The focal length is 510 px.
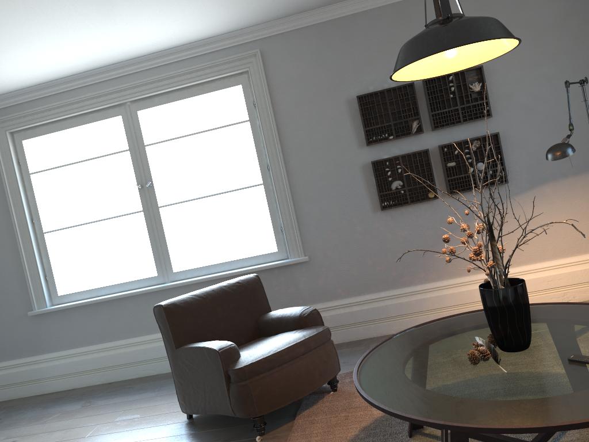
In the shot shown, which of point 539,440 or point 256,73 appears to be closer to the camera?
point 539,440

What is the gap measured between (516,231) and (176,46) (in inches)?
126

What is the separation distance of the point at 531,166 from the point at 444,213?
30.1 inches

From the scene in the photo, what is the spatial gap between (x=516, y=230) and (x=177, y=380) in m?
2.83

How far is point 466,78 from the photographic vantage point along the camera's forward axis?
4.01m

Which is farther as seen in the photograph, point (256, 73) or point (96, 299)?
point (96, 299)

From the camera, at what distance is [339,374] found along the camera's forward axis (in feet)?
11.5

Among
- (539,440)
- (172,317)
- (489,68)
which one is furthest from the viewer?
(489,68)

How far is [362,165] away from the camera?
4.24 metres

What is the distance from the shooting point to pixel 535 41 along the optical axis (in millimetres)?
3993

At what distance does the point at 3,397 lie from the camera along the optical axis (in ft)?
15.7

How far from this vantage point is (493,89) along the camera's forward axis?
4.06 metres

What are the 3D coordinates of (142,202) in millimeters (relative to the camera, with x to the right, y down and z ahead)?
(-1357, -133, 4567)

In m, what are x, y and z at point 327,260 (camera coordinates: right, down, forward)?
(0.28, 0.36, 4.33)

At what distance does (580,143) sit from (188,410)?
3.51 meters

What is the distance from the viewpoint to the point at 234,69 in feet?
14.2

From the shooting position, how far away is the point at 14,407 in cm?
452

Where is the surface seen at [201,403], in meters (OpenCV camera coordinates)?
(-0.56, 1.12, 3.09)

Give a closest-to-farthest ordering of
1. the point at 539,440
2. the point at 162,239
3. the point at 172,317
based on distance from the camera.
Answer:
1. the point at 539,440
2. the point at 172,317
3. the point at 162,239

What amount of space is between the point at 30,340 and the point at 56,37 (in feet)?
9.19

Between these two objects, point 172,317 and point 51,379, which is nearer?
point 172,317

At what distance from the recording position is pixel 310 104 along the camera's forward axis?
4.27 m

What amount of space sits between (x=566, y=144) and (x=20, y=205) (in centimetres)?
443
